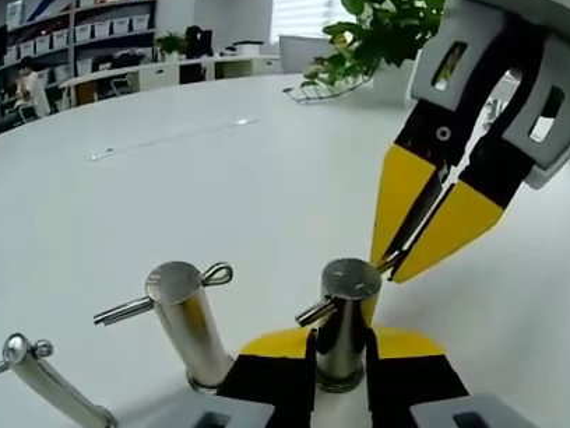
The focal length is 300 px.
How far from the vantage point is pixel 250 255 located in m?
0.20

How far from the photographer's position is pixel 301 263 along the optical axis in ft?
0.63

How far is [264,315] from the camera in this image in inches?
6.17

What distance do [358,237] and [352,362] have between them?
119mm

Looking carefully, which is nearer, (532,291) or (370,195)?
(532,291)

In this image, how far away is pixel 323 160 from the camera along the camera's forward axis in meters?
0.34

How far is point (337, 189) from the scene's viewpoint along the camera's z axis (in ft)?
0.92

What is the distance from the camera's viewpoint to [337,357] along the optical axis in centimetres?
10.8

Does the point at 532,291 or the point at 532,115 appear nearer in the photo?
the point at 532,115

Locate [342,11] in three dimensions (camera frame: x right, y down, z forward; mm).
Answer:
(565, -2266, 2723)

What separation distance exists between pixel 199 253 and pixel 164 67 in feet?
9.23

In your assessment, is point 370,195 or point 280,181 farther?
point 280,181

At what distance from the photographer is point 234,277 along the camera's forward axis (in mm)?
183

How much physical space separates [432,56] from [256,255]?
0.16m

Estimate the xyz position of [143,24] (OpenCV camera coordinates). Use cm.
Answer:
(-256.7, -308.0, 384.7)

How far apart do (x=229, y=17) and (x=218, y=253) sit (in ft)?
19.45

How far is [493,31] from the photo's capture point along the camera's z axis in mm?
79

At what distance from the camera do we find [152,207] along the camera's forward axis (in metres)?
0.25

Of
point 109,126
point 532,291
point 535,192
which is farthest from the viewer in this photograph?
point 109,126

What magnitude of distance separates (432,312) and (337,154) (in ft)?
0.82

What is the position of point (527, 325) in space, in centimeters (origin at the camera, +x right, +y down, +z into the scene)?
(14.8, 7.4, 13.0)

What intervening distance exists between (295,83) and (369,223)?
0.85 m

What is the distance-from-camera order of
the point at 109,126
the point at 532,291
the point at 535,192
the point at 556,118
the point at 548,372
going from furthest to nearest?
the point at 109,126 > the point at 535,192 > the point at 532,291 > the point at 548,372 > the point at 556,118
